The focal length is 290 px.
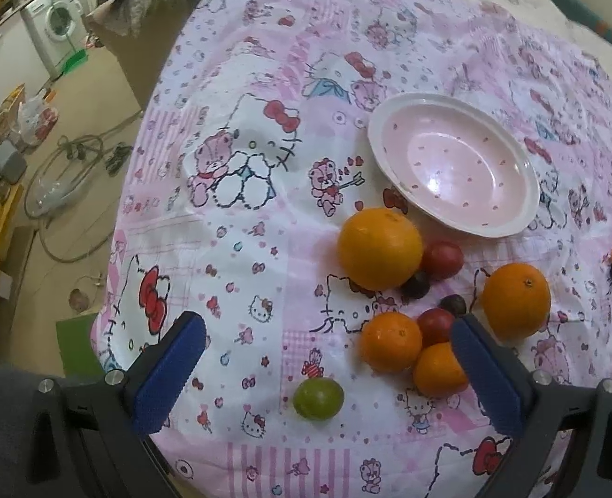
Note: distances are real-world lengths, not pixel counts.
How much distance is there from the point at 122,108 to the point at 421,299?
4.736ft

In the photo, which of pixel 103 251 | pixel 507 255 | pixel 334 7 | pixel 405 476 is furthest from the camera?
pixel 103 251

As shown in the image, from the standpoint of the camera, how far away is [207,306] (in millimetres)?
196

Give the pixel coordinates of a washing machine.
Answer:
(61, 20)

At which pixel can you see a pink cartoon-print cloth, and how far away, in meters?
(241, 232), 0.220 meters

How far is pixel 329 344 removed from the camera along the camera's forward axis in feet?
0.639

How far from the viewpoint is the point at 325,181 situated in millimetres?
246

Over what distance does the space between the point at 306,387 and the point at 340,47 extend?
0.430 meters

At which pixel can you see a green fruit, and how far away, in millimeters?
[319, 399], 160 millimeters

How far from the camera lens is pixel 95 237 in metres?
0.787

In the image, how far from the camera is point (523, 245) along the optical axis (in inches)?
8.83

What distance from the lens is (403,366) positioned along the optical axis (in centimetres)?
17.2

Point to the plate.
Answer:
(457, 161)

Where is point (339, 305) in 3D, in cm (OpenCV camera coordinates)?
(2.4, 4.1, 20.7)

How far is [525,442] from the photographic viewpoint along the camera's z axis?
0.038 metres

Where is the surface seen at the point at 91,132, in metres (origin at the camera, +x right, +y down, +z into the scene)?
(-1.031, -0.525, 1.008)

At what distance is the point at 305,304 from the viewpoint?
0.670 ft

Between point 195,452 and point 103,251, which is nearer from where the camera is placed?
point 195,452

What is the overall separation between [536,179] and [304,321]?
11.20 inches

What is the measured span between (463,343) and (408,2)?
26.10 inches

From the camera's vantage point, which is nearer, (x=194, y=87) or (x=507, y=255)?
(x=507, y=255)
